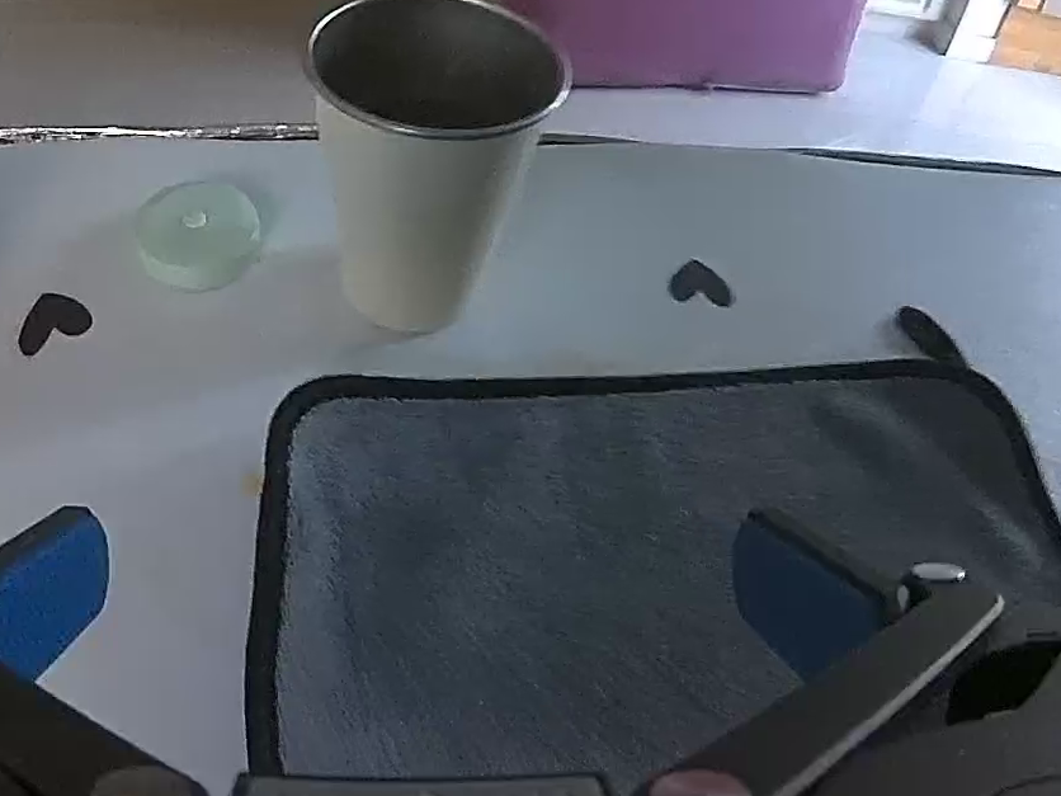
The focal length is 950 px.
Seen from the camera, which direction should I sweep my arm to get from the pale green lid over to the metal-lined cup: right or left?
right
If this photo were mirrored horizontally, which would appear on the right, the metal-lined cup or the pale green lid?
the pale green lid
